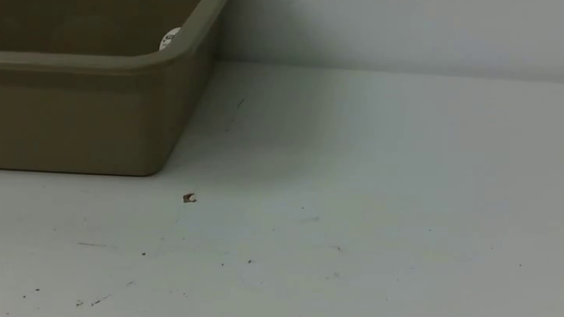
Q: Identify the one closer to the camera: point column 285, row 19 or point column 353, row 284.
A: point column 353, row 284
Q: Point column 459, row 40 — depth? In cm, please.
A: 56.7 cm
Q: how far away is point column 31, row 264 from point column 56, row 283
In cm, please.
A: 2.3 cm
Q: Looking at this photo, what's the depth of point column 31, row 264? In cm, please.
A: 38.4 cm
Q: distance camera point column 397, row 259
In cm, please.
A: 37.8 cm
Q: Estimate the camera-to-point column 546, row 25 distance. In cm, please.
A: 54.7 cm
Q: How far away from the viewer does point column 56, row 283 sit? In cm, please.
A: 37.1 cm
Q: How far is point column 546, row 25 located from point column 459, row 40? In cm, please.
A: 6.6 cm
